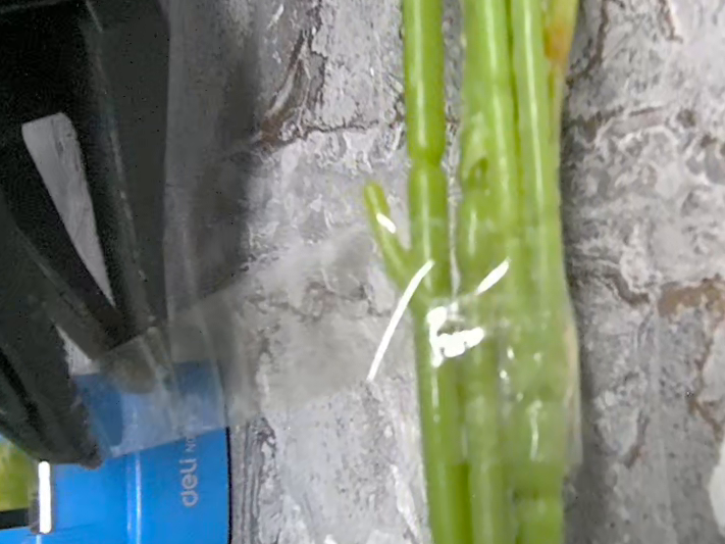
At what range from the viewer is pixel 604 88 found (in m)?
0.106

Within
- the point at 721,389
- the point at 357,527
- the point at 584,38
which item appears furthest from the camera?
the point at 357,527

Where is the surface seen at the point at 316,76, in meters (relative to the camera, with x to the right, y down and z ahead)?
(-0.008, -0.041, 0.170)

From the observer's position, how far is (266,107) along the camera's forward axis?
0.186 metres

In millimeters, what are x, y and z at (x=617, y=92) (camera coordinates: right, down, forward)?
(40, -26, 104)

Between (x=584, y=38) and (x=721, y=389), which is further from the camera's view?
(x=584, y=38)

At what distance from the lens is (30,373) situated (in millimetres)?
153

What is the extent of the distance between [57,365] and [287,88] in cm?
7.7

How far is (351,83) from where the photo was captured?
15.9cm

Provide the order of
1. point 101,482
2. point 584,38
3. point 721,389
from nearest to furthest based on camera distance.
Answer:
point 721,389, point 584,38, point 101,482

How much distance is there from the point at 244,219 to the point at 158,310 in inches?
1.21

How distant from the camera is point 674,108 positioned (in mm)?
96

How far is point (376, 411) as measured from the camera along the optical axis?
147 millimetres

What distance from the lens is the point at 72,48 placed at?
153 millimetres

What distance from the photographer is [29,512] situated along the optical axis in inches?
7.17

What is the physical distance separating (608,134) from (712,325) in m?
0.033

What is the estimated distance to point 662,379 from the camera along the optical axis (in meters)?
0.094

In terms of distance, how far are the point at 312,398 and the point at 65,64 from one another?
78 millimetres

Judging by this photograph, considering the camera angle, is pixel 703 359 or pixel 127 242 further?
pixel 127 242

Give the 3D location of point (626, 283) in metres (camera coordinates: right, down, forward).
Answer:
(0.041, 0.001, 0.101)

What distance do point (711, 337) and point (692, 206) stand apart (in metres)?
0.018

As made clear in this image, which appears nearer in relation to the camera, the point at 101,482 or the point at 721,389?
the point at 721,389

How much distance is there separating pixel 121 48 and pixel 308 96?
0.038 meters
